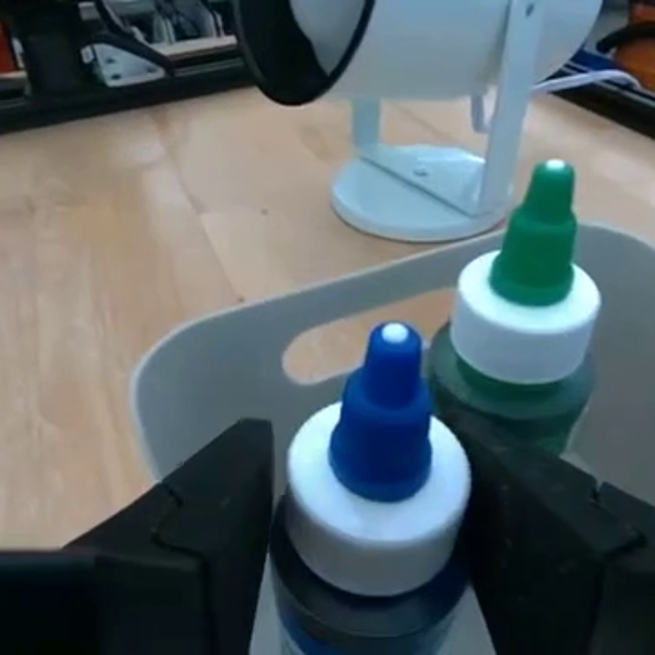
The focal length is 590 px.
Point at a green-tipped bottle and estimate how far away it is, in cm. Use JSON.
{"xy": [510, 366], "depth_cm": 11.4}
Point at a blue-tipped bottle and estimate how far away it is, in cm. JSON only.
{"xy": [368, 572], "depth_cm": 8.1}
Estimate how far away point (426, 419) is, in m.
0.079
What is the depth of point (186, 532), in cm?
6.2
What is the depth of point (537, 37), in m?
0.252
